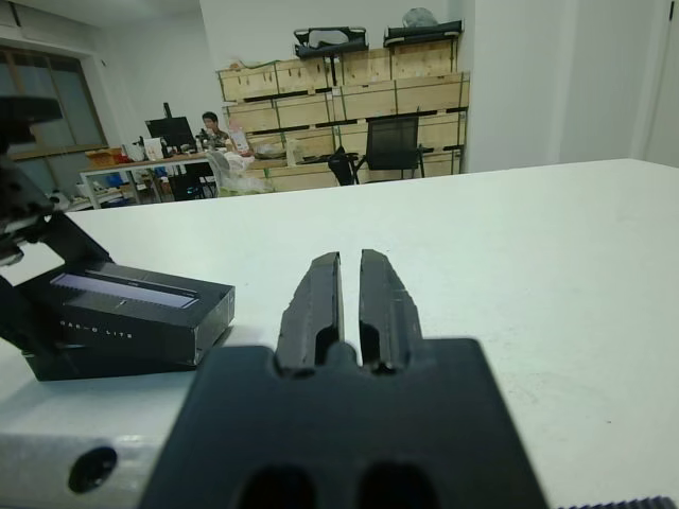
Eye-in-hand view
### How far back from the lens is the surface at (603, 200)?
40.0 cm

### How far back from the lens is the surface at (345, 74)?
252.2 cm

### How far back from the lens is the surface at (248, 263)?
33.5 cm

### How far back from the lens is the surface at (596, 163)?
60.9 cm

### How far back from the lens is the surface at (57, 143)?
396.0 cm

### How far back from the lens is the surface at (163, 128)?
341.3 cm

